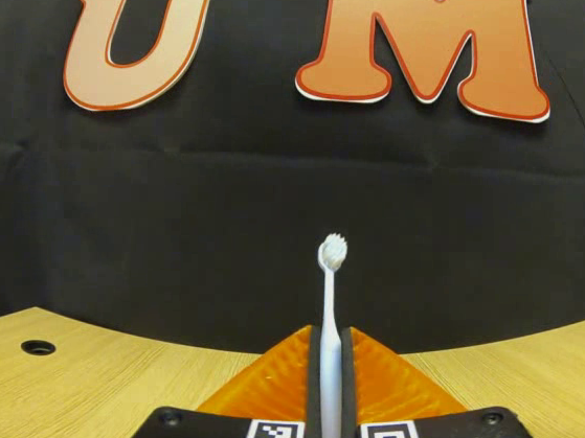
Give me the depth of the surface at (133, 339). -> 484 millimeters from the camera.
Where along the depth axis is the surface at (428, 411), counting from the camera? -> 72 millimeters or so.
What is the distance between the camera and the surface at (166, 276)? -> Maybe 468 millimeters.
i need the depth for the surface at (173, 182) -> Approximately 440 millimeters.
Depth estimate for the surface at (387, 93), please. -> About 399 millimeters from the camera.
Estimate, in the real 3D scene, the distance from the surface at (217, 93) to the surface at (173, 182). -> Roughly 150 millimeters.
